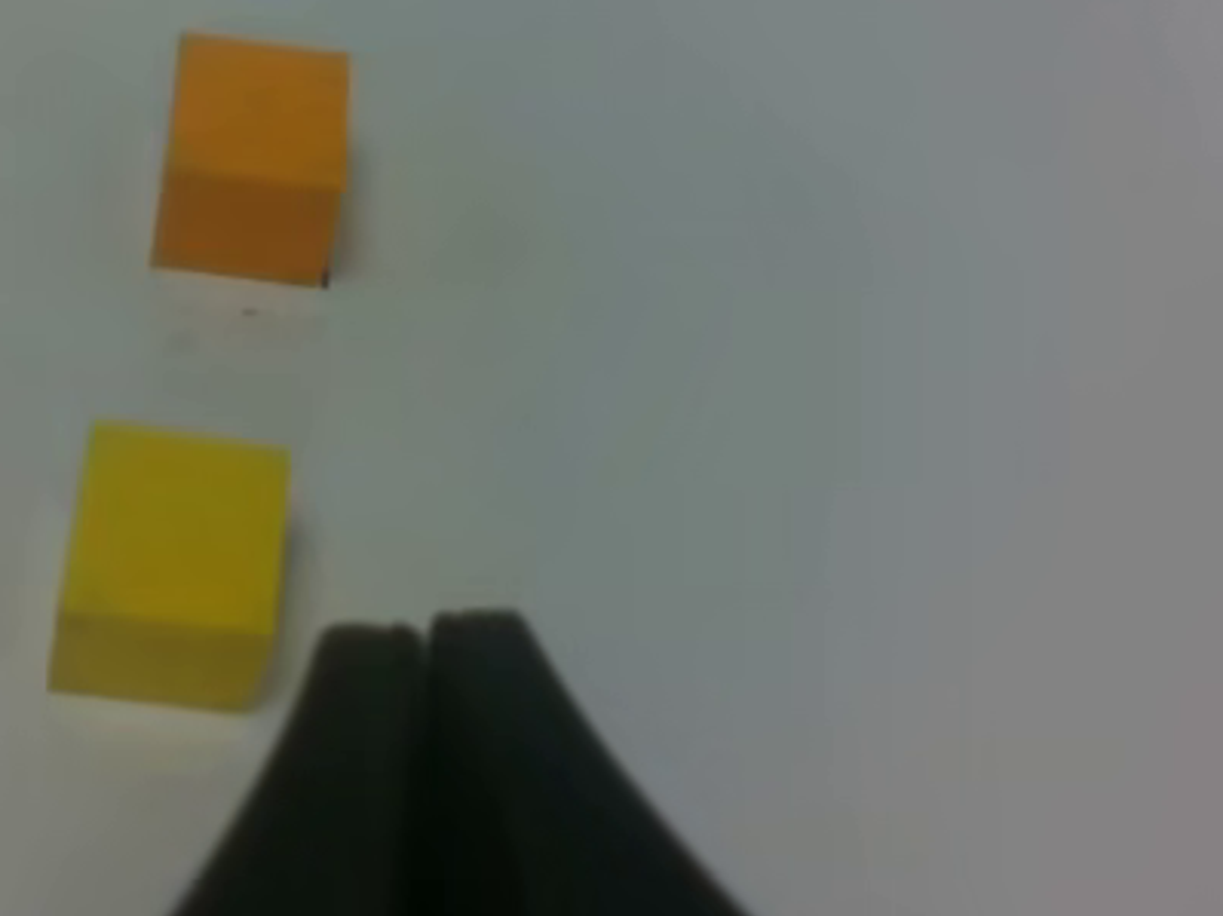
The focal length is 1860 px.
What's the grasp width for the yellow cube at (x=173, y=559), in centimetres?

4.2 cm

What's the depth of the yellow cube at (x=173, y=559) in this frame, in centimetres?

35.8 cm

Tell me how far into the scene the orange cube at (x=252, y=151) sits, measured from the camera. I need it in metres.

0.417 m

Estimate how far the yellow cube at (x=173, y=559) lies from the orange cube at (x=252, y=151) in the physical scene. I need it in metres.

0.102 m

